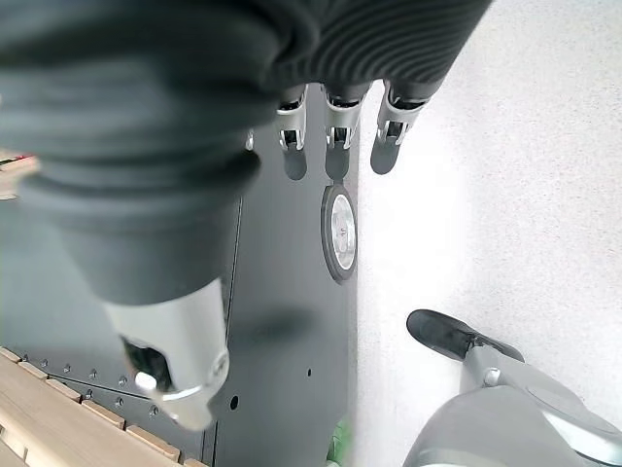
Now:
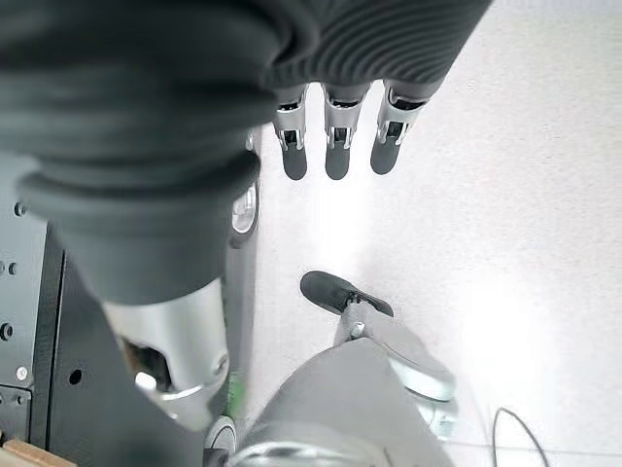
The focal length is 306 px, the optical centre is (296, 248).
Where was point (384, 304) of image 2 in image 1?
[511, 349]
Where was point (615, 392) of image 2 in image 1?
out of view
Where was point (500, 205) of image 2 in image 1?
out of view
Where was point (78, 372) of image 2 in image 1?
[235, 398]
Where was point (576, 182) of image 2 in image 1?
out of view
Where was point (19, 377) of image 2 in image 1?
hidden
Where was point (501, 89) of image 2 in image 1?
out of view
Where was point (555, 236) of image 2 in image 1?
out of view
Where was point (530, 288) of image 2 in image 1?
out of view
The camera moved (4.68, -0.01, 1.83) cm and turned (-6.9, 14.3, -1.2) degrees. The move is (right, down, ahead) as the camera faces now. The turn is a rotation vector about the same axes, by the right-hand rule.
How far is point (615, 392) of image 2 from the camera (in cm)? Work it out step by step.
Same point in image 1: out of view, so can't triangulate
Depth by eye: about 49.3 cm
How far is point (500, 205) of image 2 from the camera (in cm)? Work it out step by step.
Same point in image 1: out of view, so can't triangulate
Depth by eye: about 56.4 cm
